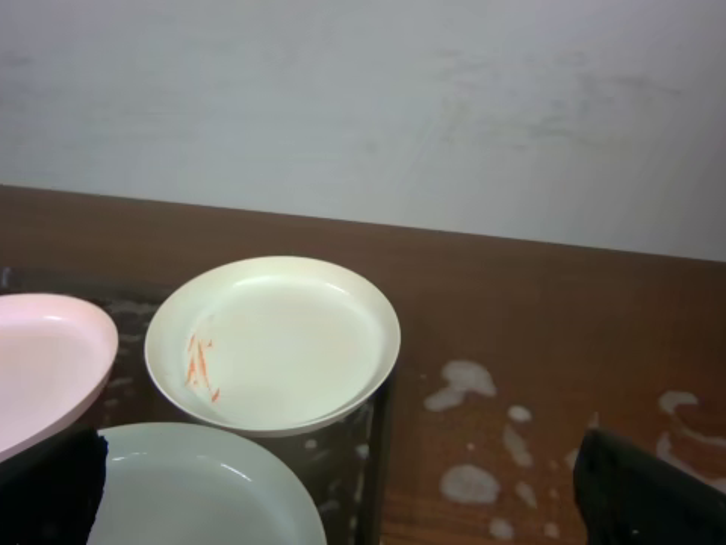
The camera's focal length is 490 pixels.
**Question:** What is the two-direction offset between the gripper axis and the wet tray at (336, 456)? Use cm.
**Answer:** 0.2 cm to the left, 16.1 cm down

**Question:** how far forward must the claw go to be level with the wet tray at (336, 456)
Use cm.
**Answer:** 15.8 cm

